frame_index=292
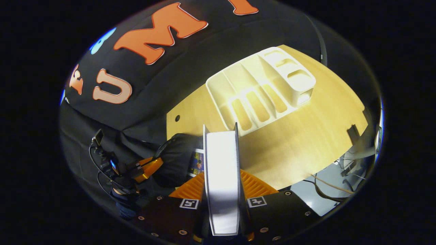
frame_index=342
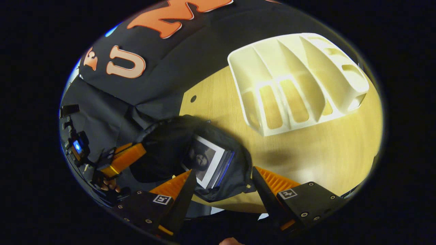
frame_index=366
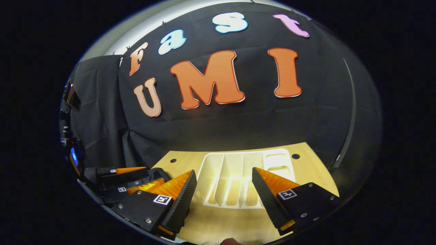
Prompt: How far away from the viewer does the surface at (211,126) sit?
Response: 63.9 cm

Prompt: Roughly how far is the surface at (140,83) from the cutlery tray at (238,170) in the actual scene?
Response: 88.3 cm

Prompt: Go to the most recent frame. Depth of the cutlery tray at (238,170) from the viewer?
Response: 45.5 cm

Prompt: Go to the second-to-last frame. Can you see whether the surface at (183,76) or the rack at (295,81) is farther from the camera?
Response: The surface at (183,76)

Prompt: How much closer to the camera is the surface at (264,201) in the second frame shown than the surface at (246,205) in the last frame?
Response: 21.4 cm

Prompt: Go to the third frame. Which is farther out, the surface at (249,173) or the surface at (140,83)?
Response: The surface at (140,83)

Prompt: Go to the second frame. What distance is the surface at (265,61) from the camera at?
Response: 25.4 cm

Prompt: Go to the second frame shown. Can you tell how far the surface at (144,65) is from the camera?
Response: 40.7 cm

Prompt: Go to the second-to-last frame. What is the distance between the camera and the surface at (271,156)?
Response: 26.4 cm

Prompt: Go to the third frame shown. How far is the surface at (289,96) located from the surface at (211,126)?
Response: 46.7 cm

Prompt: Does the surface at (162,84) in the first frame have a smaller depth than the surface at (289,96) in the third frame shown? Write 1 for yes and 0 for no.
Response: 0

